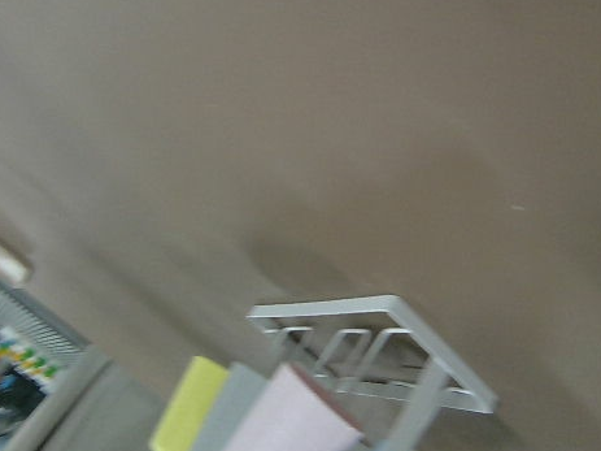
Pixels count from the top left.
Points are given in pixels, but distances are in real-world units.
* **the point at (348,209) ↔ the point at (592,443) distance:** 26 cm
* **the point at (356,202) → the point at (265,77) length:** 9 cm
* **the point at (592,443) vs the point at (265,77) farther:** The point at (592,443)
* **estimated depth of the point at (356,202):** 36 cm
* **the point at (462,368) depth from viewpoint:** 45 cm
